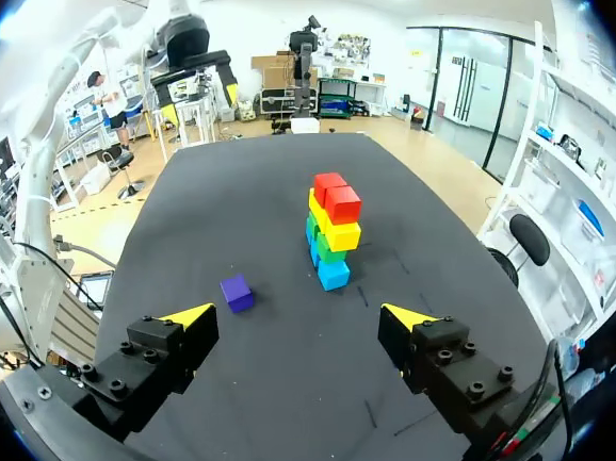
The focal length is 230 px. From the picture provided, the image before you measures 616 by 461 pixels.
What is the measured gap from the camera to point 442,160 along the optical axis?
2.601 m

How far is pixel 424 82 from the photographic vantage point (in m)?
3.415

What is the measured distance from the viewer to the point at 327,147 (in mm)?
635

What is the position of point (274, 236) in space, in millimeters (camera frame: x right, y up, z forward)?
(-53, -10, 353)

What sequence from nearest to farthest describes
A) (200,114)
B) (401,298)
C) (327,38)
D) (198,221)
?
(401,298), (198,221), (200,114), (327,38)

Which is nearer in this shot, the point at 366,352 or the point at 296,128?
the point at 366,352

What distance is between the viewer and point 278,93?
10.055 ft

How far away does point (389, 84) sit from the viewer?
12.602ft

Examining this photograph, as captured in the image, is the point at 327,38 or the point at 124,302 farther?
the point at 327,38

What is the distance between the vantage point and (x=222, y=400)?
0.557 feet

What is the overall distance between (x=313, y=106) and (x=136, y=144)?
321.0 cm

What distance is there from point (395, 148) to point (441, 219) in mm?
2712

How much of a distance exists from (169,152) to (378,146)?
2.852 m

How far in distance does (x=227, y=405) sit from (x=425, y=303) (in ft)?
0.897

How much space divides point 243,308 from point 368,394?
17.5 cm

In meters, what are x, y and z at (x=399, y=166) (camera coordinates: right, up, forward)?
(0.253, 0.177, 0.572)

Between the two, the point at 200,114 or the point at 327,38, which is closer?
the point at 200,114

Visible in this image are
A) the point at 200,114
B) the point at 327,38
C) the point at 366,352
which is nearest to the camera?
the point at 366,352

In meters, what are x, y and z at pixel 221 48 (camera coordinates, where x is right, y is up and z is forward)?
(-1.432, 3.022, 2.606)

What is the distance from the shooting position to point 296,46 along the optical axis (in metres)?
1.774

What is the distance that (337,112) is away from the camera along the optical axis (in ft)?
11.868

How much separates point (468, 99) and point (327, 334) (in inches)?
169.65

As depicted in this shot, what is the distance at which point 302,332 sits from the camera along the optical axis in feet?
0.786
